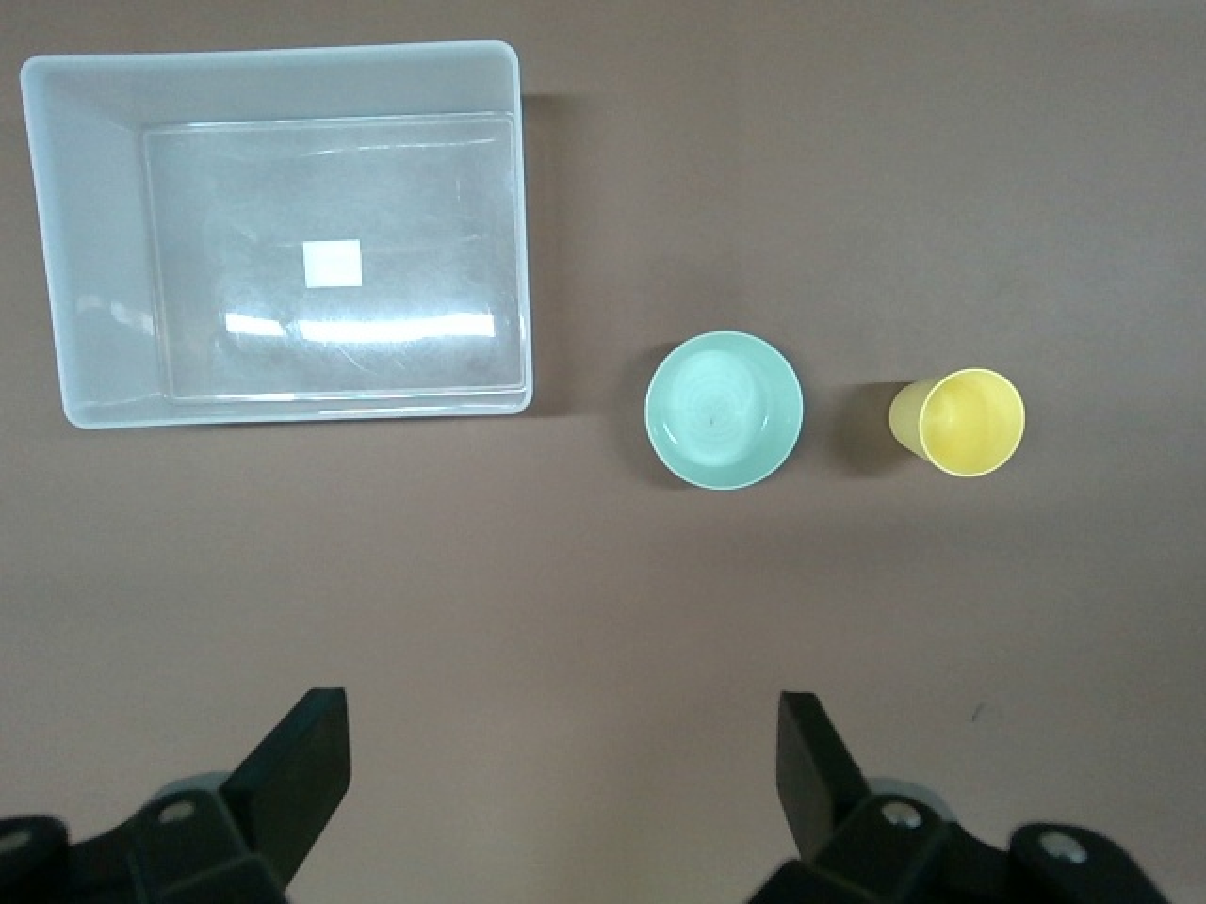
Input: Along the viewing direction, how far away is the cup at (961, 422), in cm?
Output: approximately 56.7 centimeters
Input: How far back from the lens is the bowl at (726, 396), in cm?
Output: approximately 59.4 centimeters
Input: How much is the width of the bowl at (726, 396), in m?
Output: approximately 0.123 meters
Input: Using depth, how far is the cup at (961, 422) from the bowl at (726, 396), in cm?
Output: approximately 18.3 centimeters
